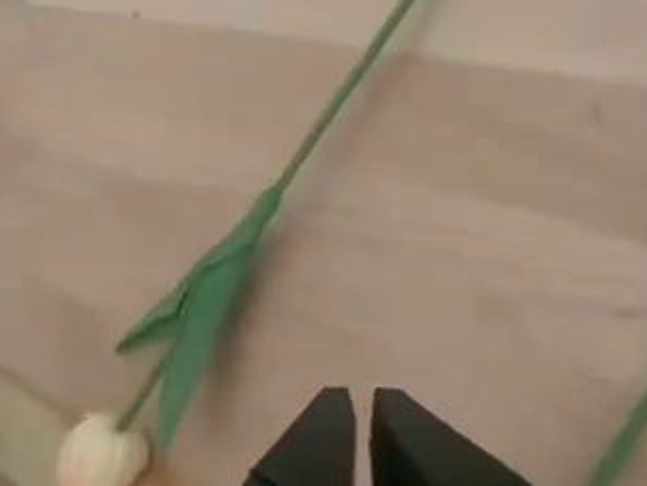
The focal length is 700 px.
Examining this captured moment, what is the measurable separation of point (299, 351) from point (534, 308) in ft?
0.29

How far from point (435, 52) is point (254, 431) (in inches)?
6.34

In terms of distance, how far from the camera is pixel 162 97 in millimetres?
331

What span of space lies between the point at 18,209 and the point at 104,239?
0.07m

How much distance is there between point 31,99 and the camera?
0.38 m

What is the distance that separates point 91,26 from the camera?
0.37 metres

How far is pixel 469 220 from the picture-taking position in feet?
0.81

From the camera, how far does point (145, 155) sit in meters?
0.33

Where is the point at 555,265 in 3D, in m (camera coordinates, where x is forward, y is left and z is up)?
(0.230, -0.076, -0.008)

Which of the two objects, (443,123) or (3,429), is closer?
(443,123)

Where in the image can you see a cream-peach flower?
[102,465]

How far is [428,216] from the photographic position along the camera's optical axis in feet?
0.84

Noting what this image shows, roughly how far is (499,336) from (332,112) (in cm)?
11.1

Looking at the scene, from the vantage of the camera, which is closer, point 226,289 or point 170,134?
point 226,289

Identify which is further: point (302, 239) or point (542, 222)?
point (302, 239)

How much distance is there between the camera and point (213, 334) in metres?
0.27

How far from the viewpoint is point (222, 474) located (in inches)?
10.70

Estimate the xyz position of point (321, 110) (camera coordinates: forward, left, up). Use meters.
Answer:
(0.287, 0.001, 0.053)
